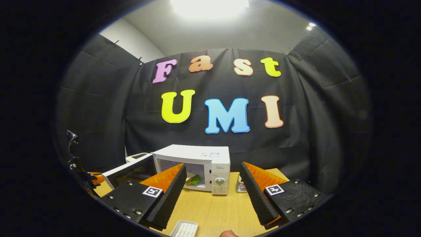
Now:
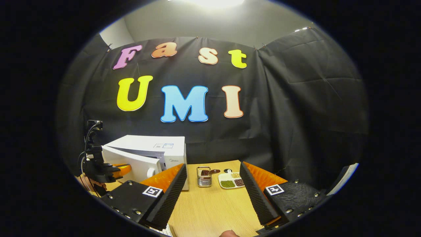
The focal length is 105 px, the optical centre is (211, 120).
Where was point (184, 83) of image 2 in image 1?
[225, 95]
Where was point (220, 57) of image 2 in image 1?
[254, 67]
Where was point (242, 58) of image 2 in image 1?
[275, 66]
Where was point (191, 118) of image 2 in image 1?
[234, 130]
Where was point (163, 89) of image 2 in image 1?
[206, 103]
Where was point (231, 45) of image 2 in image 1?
[261, 53]
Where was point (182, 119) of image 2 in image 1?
[225, 130]
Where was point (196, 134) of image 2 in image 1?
[239, 144]
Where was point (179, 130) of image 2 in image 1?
[223, 140]
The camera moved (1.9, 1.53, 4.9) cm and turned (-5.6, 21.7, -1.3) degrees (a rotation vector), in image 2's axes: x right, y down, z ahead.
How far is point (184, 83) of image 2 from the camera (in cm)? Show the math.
Match in image 1: (225, 95)
Lens distortion: too large to triangulate
Depth ≈ 73.4 cm
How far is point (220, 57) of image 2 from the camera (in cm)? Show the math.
Match in image 1: (254, 67)
Lens distortion: too large to triangulate
Depth ≈ 81.7 cm
